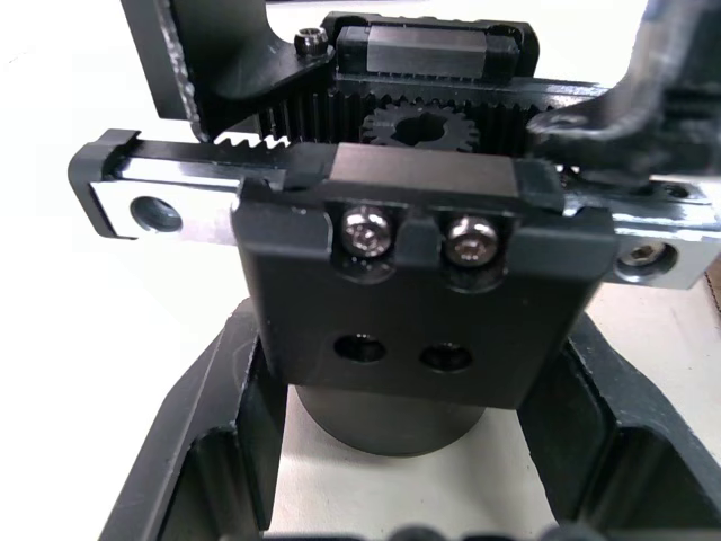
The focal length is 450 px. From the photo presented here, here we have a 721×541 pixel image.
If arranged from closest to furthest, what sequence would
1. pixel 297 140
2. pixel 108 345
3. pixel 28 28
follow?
pixel 297 140, pixel 108 345, pixel 28 28

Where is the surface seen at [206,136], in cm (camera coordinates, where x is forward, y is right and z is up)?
(6.1, -2.1, 1.8)

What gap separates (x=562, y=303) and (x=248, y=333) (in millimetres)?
46

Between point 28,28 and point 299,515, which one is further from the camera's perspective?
point 28,28

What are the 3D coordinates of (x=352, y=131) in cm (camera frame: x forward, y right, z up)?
(7.7, -0.1, 2.4)

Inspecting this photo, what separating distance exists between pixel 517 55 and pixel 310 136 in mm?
36

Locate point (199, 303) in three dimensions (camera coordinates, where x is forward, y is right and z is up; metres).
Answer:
(0.115, -0.042, -0.009)

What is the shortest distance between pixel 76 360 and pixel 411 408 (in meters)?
0.083

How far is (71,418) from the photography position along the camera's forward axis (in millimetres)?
97

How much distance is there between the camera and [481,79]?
69 mm

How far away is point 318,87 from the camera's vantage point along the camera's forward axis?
0.071 metres

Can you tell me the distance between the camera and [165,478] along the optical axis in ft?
0.175

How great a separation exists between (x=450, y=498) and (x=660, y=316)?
0.076 m

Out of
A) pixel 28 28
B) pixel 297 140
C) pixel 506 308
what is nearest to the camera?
pixel 506 308

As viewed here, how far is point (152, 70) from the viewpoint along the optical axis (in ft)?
0.187

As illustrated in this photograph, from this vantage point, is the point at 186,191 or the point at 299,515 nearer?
the point at 186,191

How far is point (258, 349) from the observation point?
0.223ft

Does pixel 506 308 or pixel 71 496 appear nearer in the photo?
pixel 506 308

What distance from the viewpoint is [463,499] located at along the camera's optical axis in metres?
0.089

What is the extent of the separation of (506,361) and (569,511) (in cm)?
2.9

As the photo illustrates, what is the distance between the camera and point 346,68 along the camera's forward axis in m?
0.075

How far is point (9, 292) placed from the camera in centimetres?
11.8
